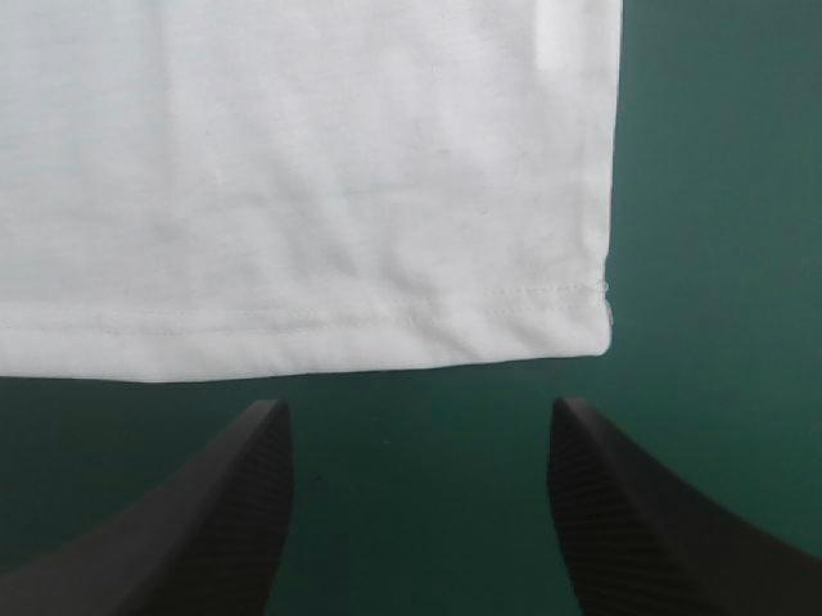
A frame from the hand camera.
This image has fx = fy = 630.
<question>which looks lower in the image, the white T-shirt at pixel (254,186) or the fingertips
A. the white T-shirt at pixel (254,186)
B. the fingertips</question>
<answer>B</answer>
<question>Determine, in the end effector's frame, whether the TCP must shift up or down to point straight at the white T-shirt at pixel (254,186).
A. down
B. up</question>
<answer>B</answer>
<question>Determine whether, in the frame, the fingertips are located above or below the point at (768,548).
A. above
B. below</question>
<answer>A</answer>
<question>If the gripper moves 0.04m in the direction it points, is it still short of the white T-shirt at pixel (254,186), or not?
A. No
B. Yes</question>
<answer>B</answer>
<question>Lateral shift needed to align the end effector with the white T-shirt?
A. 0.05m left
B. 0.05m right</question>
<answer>A</answer>
